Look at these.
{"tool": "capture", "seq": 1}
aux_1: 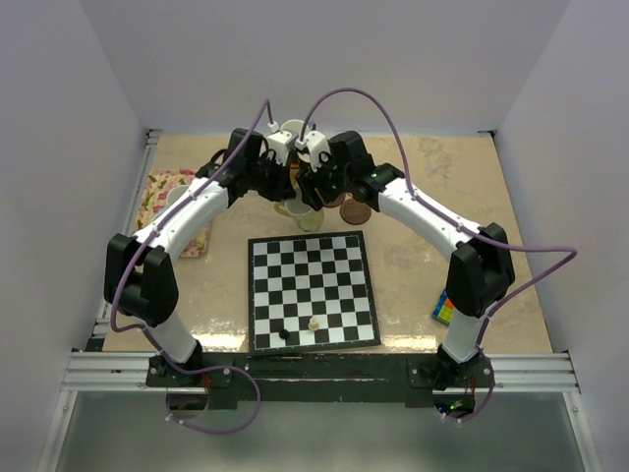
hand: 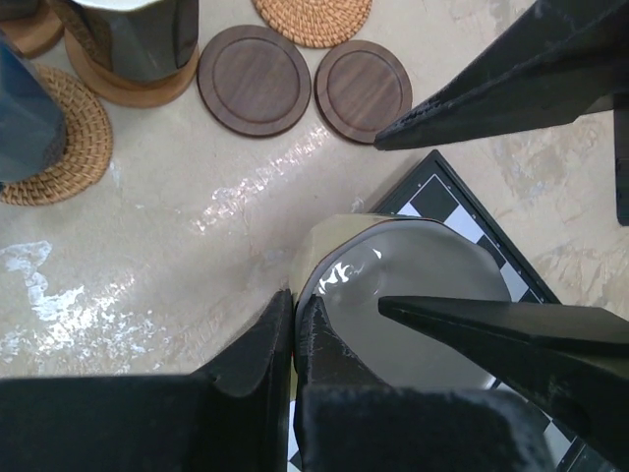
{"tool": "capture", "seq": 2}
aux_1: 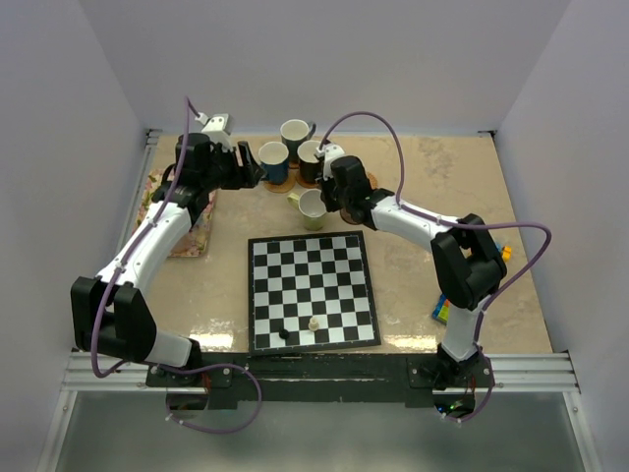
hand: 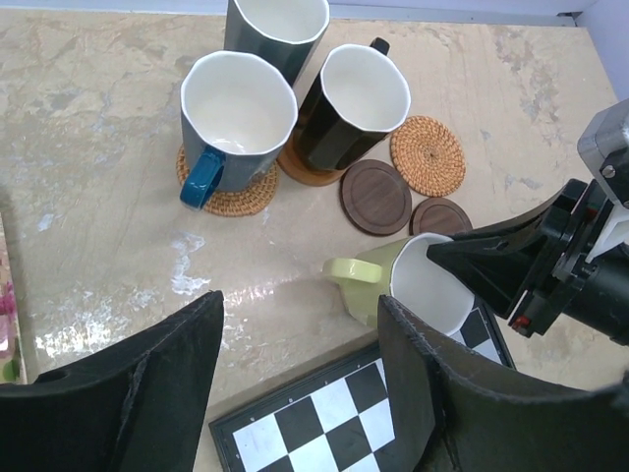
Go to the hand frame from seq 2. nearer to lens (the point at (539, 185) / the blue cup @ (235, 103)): the blue cup @ (235, 103)
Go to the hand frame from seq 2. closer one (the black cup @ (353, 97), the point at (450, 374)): the point at (450, 374)
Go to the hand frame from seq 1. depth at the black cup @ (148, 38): 0.20 m
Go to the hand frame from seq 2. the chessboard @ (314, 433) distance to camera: 0.33 m
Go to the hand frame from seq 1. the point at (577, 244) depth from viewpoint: 0.40 m
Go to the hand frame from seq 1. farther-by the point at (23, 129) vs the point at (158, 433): 0.16 m
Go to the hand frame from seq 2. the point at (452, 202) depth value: 0.47 m
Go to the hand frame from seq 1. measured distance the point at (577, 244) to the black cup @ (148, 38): 0.42 m
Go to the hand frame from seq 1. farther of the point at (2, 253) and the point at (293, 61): the point at (293, 61)
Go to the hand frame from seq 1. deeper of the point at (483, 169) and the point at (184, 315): the point at (483, 169)
